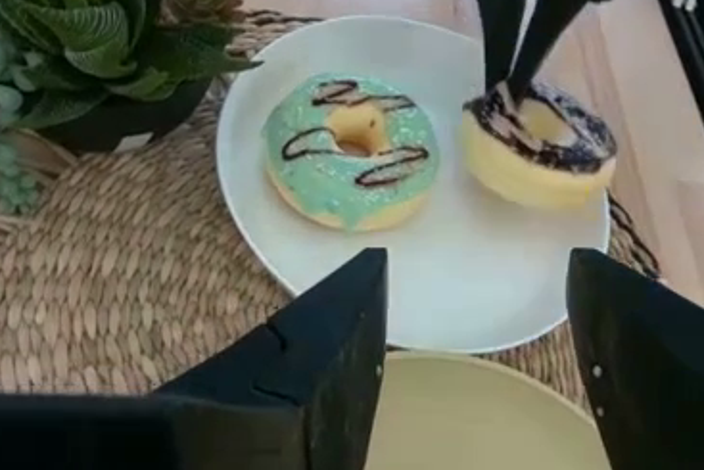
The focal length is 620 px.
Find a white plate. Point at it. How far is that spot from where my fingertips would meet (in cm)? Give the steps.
Where the fingertips would meet: pixel (463, 278), depth ≈ 11.0 cm
White plate: pixel (480, 250), depth ≈ 30.9 cm
Forward = object depth - fingertip depth = 30.9 - 11.0 = 19.9 cm
Right of the fingertips ≈ 2.7 cm
Down from the fingertips ≈ 2.1 cm
Distance = sqrt(forward^2 + right^2 + down^2) = sqrt(19.9^2 + 2.7^2 + 2.1^2) = 20.2 cm
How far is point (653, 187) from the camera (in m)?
0.39
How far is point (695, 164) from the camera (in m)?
0.41
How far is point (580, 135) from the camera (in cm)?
30.8
